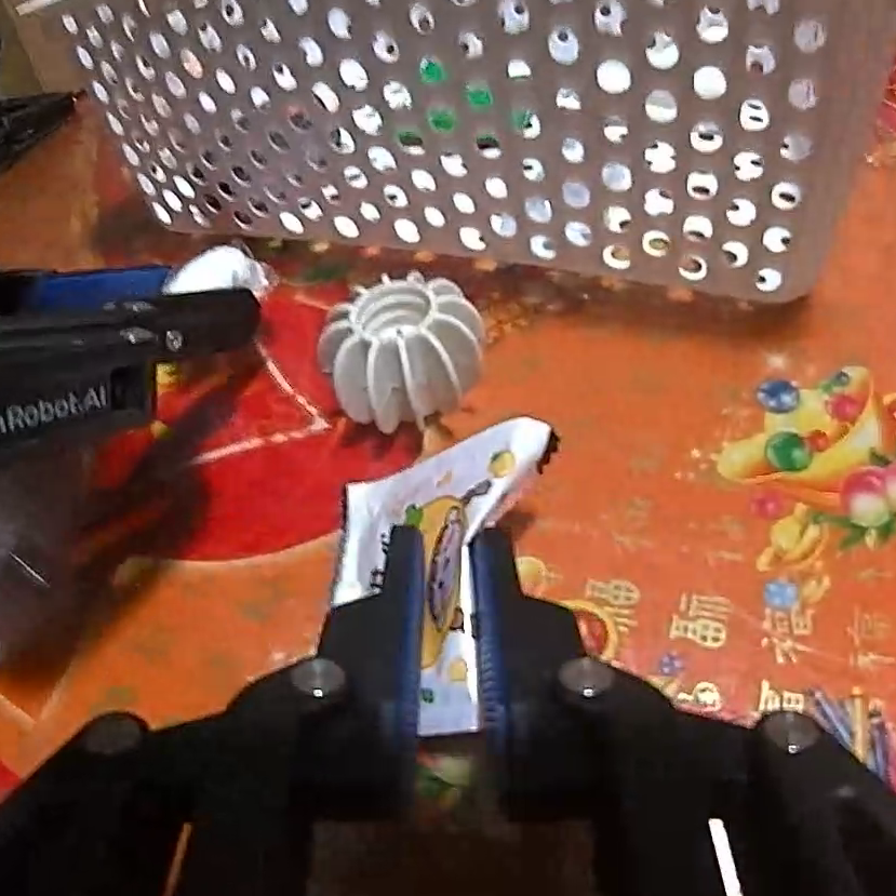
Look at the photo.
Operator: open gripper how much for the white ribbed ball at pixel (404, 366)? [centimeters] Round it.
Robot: 4 cm
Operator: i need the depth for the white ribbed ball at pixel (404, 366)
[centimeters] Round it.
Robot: 16 cm
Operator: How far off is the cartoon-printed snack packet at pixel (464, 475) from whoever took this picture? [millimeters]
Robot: 147 mm
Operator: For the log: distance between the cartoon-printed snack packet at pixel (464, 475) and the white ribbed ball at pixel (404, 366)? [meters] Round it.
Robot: 0.03 m
